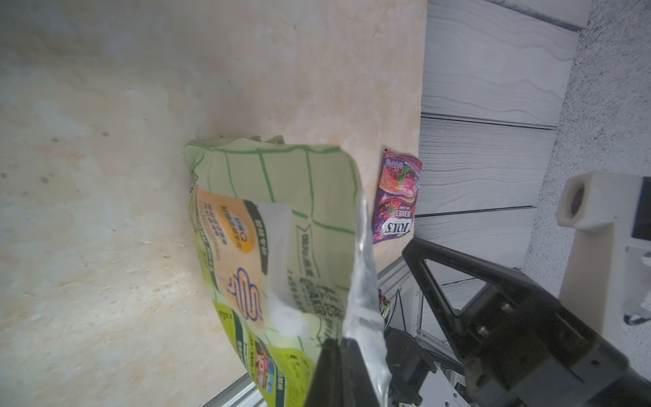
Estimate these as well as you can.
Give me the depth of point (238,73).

21.3 cm

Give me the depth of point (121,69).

16.3 cm

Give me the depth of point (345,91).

30.5 cm

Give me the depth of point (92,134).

16.0 cm

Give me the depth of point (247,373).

29.4 cm

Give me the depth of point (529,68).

37.1 cm

